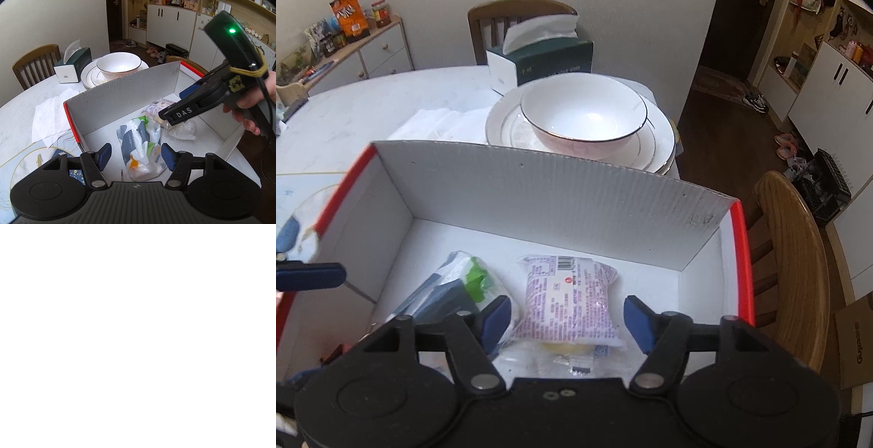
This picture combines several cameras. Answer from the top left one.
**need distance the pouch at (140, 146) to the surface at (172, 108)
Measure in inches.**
3.0 in

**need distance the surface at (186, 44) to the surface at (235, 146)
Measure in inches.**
77.6 in

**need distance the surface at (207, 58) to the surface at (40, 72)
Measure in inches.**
77.6 in

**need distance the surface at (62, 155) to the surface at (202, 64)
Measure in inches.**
78.1 in

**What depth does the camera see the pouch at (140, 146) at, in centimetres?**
19.4 cm

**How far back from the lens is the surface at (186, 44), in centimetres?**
164.0 cm

